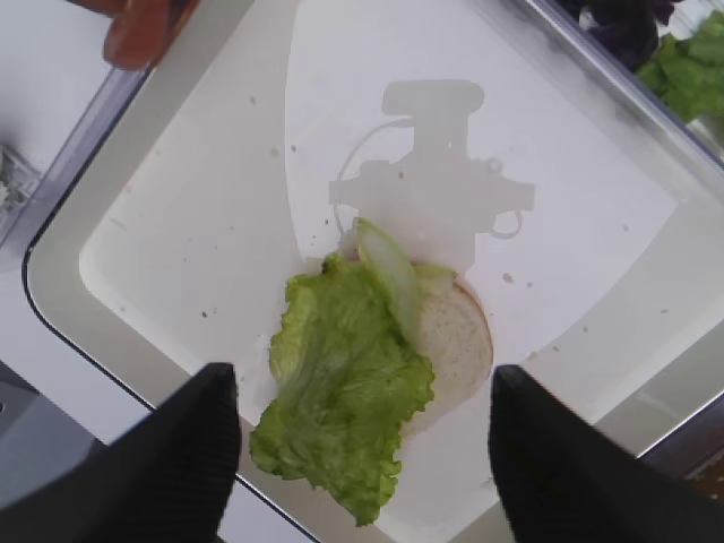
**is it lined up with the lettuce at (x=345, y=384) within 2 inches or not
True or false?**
false

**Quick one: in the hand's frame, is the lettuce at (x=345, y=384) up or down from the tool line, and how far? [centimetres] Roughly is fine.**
down by 6 centimetres

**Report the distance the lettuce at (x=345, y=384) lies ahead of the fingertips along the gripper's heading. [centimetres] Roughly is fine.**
10 centimetres

